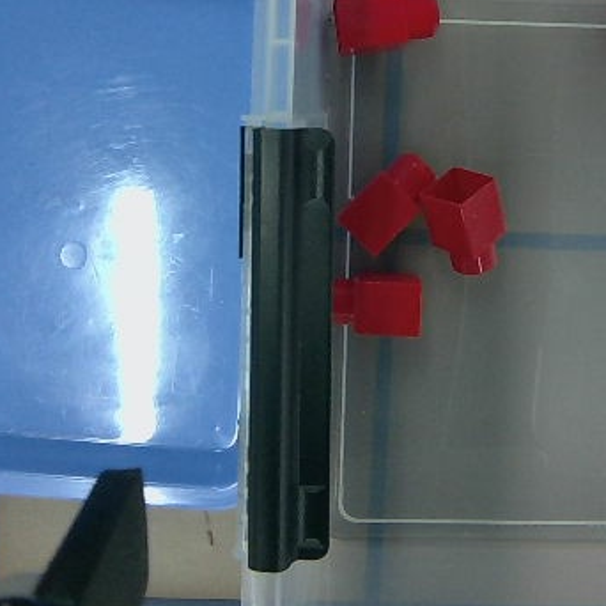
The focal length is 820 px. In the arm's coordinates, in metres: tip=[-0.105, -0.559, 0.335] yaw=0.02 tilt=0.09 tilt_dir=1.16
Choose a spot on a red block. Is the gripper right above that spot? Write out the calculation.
Red block: pixel (380, 303)
Where the gripper would land: (333, 266)
Gap right in the picture ≈ 0.025 m
Gap up in the picture ≈ -0.017 m
Picture right, in the arm's axes = (cos(yaw), sin(yaw)) = (cos(0.02), sin(0.02)) = (1.000, 0.020)
Picture up, in the arm's axes = (-sin(yaw), cos(yaw)) = (-0.020, 1.000)
Move = gap right * picture right + gap up * picture up = 0.025 * (1.000, 0.020) + (-0.017) * (-0.020, 1.000) = (0.025, -0.017) m
Target = tip + move = (-0.105, -0.559) + (0.025, -0.017) = (-0.080, -0.576) m
Length of the move = sqrt(0.025^2 + (-0.017)^2) = 0.030 m
Lined up (within 0.02 m)? 0.030 >= 0.02, so no
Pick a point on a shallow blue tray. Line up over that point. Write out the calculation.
Shallow blue tray: pixel (45, 68)
Where the gripper would land: (333, 266)
Gap right in the picture ≈ -0.167 m
Gap up in the picture ≈ 0.121 m
Picture right, in the arm's axes = (cos(yaw), sin(yaw)) = (cos(0.02), sin(0.02)) = (1.000, 0.020)
Picture up, in the arm's axes = (-sin(yaw), cos(yaw)) = (-0.020, 1.000)
Move = gap right * picture right + gap up * picture up = -0.167 * (1.000, 0.020) + 0.121 * (-0.020, 1.000) = (-0.169, 0.118) m
Target = tip + move = (-0.105, -0.559) + (-0.169, 0.118) = (-0.274, -0.441) m
Length of the move = sqrt((-0.169)^2 + 0.118^2) = 0.206 m
Lined up already (within 0.02 m)? 0.206 >= 0.02, so no
